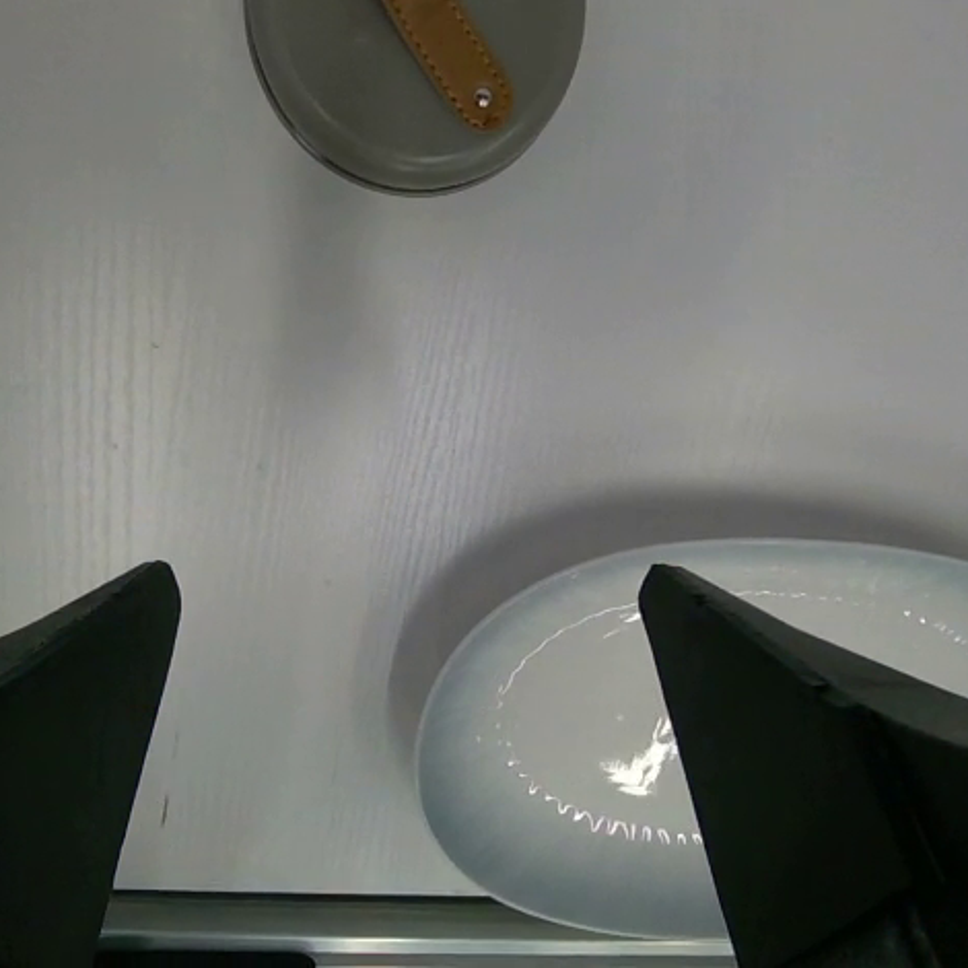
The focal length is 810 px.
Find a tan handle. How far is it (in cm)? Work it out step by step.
Pixel: (443, 60)
Opposite edges: (420, 63), (474, 28)
Size in the image = √((474 - 420)² + (63 - 28)²) = 64 px
True size ≈ 2.0 cm
Distance = focal length × true size / size in the image = 810 × 2.0 / 64 = 25.3 cm
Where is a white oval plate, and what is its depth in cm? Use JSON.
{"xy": [552, 787], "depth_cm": 35.1}
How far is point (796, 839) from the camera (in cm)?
9.1
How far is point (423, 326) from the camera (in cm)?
29.5
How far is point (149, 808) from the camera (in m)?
0.336
